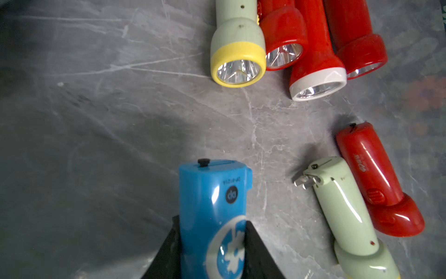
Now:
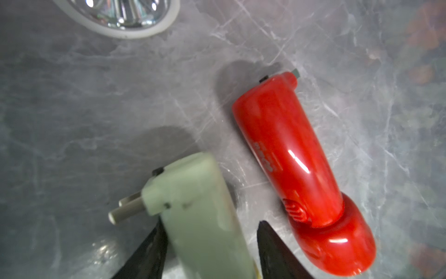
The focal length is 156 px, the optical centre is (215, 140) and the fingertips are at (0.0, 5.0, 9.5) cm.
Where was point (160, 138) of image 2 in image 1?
[304, 149]
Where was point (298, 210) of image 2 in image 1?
[379, 194]
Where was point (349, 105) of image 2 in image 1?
[387, 143]
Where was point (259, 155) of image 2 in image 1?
[355, 162]
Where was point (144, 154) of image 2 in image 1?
[298, 156]
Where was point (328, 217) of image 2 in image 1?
[395, 200]
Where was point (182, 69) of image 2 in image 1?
[312, 116]
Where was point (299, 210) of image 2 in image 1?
[380, 194]
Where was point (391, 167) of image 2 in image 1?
[415, 188]
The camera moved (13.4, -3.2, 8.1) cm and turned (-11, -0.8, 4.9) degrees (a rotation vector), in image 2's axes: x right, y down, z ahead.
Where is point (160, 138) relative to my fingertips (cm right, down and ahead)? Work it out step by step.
In image 1: (304, 149)
Lens distortion: small
Without the rotation = (304, 149) rotated by (11, 0.8, -4.9) degrees = (307, 111)
Shift in x = 307 - 160 = 147 px
Pixels from centre = 307 - 215 = 92 px
Depth = (focal length * move right - pixels from centre * move ahead) / shift = (156 * 13.4 - 92 * 8.1) / 147 = (2090.4 - 745.2) / 147 = 1345.2 / 147 = 9.2 cm
Right of the camera = (x - centre x) * depth / focal length = (160 - 215) * 9.2 / 156 = -3.2 cm
Down from the camera = (y - centre y) * depth / focal length = (138 - 140) * 9.2 / 156 = -0.1 cm
From the fingertips = (right, down, depth) - fingertips = (-3.2, -0.1, 9.2) - (0.0, 5.0, 9.5) = (-3.2, -5.1, -0.3) cm
Would the fingertips close on that exact spot? no
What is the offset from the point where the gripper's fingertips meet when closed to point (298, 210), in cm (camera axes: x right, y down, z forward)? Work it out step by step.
In image 1: (379, 194)
Lens distortion: small
Without the rotation = (379, 194) rotated by (11, 0.8, -4.9) degrees = (380, 149)
Shift in x = 380 - 298 = 82 px
Pixels from centre = 380 - 215 = 165 px
Depth = (focal length * move right - pixels from centre * move ahead) / shift = (156 * 13.4 - 165 * 8.1) / 82 = (2090.4 - 1336.5) / 82 = 753.9 / 82 = 9.2 cm
Right of the camera ≈ 4.9 cm
Down from the camera ≈ 3.8 cm
From the fingertips = (right, down, depth) - fingertips = (4.9, 3.8, 9.2) - (0.0, 5.0, 9.5) = (4.9, -1.2, -0.3) cm
Would the fingertips close on that exact spot? maybe
